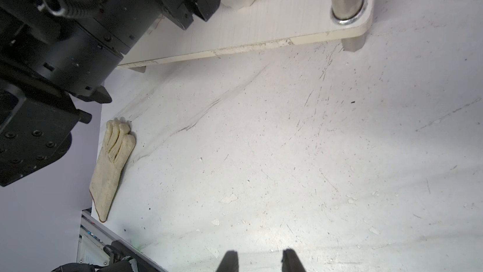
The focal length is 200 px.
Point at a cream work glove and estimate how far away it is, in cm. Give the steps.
Pixel: (119, 143)
Opposite edges: (98, 216), (123, 123)
Span in pixels = sqrt((123 - 98)**2 + (216 - 123)**2) = 96 px
Actual span ~ 25.0 cm
Distance from the camera = focal length * actual span / span in pixels = 200 * 25.0 / 96 = 52.1 cm
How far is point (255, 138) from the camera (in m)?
0.30
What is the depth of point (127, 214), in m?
0.48
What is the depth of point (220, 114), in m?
0.34
